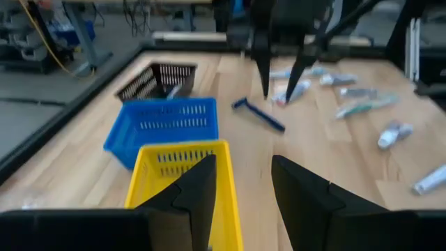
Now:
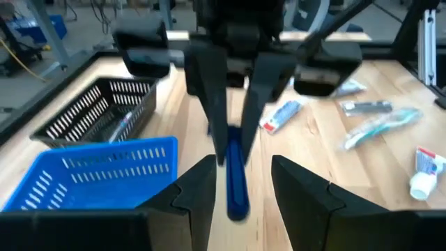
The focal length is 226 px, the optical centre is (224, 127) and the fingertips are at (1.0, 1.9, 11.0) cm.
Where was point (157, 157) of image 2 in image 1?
[200, 113]
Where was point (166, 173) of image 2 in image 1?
[204, 126]
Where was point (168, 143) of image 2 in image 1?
[208, 102]
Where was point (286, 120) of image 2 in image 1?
[293, 98]
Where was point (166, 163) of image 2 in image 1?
[206, 118]
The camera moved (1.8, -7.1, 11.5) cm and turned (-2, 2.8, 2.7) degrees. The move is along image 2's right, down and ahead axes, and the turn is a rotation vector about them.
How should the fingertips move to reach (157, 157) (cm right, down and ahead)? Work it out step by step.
In image 1: (200, 113)
Lens distortion: small
With the camera's turn undone = (200, 113) rotated by (2, -2.8, -2.7) degrees = (188, 106)
Shift in y = 106 - 157 = -51 px
Pixels from centre = 106 - 127 = -21 px
Depth = (focal length · move down - pixels from centre · move ahead) / shift = (226 · (-7.1) - (-21) · 11.5) / (-51) = (-1604.6 - (-241.5)) / (-51) = -1363.1 / (-51) = 26.7 cm
Right of the camera = (x - centre x) · depth / focal length = (157 - 224) · 26.7 / 226 = -7.9 cm
Down from the camera = (y - centre y) · depth / focal length = (157 - 127) · 26.7 / 226 = 3.5 cm
From the fingertips = (right, down, depth) - fingertips = (-7.9, 3.5, 26.7) - (1.0, 1.9, 11.0) = (-8.9, 1.6, 15.7) cm
Between the fingers? no
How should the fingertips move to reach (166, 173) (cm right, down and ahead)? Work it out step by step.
In image 1: (204, 126)
Lens distortion: small
With the camera's turn undone = (204, 126) rotated by (2, -2.8, -2.7) degrees = (193, 119)
Shift in y = 119 - 173 = -54 px
Pixels from centre = 119 - 127 = -8 px
Depth = (focal length · move down - pixels from centre · move ahead) / shift = (226 · (-7.1) - (-8) · 11.5) / (-54) = (-1604.6 - (-92)) / (-54) = -1512.6 / (-54) = 28.0 cm
Right of the camera ≈ -7.3 cm
Down from the camera ≈ 5.8 cm
From the fingertips = (right, down, depth) - fingertips = (-7.3, 5.8, 28.0) - (1.0, 1.9, 11.0) = (-8.3, 3.9, 17.0) cm
Between the fingers? no
